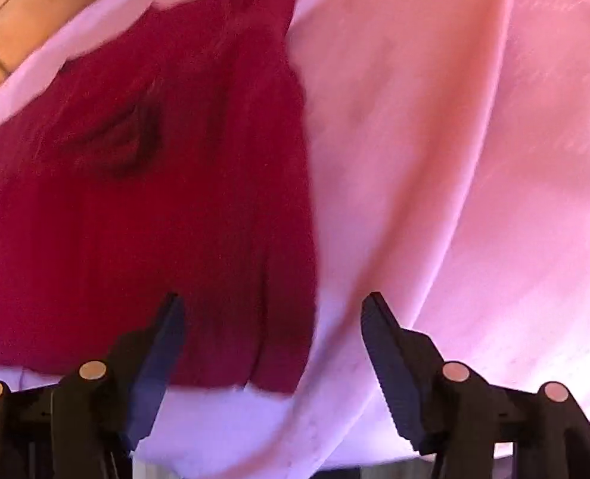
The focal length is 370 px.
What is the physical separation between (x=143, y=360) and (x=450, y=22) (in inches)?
9.54

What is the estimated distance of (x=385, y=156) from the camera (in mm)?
166

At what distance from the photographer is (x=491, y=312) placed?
0.137 m

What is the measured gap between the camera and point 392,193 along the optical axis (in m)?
0.158

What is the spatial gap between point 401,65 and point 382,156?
6.6cm

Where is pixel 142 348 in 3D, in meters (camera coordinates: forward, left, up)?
(0.086, 0.038, -0.029)

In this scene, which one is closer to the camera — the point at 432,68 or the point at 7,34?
the point at 432,68

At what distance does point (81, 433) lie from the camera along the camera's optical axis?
2.20 inches

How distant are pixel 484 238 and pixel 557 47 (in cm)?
15.0

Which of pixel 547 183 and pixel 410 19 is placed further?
pixel 410 19

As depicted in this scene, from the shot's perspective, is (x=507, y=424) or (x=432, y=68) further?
(x=432, y=68)

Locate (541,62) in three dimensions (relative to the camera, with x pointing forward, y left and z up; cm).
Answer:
(16.5, -15.1, 10.1)

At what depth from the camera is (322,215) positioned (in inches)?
6.49

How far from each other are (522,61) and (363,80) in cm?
10.1

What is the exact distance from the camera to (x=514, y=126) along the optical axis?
155 mm

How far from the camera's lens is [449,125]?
160 millimetres

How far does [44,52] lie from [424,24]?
62.7 centimetres

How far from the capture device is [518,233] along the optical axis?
0.141 meters

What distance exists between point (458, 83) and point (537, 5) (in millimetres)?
128

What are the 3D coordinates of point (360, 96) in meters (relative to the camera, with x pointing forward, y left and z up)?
(0.186, -0.036, 0.076)

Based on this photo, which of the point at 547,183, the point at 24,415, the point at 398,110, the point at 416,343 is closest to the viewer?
the point at 24,415

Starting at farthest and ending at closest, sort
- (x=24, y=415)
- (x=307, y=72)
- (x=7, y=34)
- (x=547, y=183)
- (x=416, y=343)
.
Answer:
(x=7, y=34) > (x=307, y=72) > (x=547, y=183) > (x=416, y=343) > (x=24, y=415)

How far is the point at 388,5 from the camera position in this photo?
21.5cm
